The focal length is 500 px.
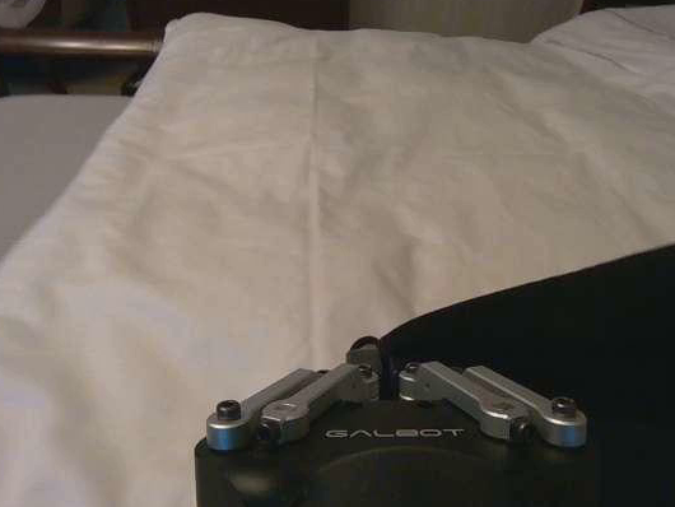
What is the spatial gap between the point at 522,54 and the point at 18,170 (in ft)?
3.729

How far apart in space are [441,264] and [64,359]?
31.3 cm

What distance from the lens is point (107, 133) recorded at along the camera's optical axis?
0.705 m

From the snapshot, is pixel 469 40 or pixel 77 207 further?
pixel 469 40

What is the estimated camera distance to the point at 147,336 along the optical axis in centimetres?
37.3

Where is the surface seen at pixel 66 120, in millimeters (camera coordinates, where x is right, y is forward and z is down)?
(-612, 1141, -302)

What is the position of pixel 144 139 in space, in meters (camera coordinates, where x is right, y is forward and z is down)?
(-0.261, 0.684, -0.155)

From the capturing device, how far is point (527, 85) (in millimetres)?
927

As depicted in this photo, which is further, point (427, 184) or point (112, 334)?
point (427, 184)

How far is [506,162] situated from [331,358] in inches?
16.44

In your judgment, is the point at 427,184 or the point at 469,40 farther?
the point at 469,40

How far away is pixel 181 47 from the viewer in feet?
3.494

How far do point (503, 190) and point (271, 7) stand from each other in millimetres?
2313

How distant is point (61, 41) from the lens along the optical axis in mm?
1274

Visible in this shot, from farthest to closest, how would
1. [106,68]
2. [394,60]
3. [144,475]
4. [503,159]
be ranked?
[106,68] > [394,60] > [503,159] > [144,475]

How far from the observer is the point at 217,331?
0.374 m

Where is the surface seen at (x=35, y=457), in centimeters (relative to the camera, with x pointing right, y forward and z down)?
(-17.4, 29.5, 11.8)

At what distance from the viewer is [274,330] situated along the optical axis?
373mm

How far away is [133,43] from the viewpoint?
4.223 ft

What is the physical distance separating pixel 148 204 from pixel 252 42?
0.670 m

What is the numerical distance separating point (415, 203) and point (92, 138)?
823 millimetres

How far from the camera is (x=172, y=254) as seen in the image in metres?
0.452

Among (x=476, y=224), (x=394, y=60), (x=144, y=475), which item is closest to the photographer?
(x=144, y=475)
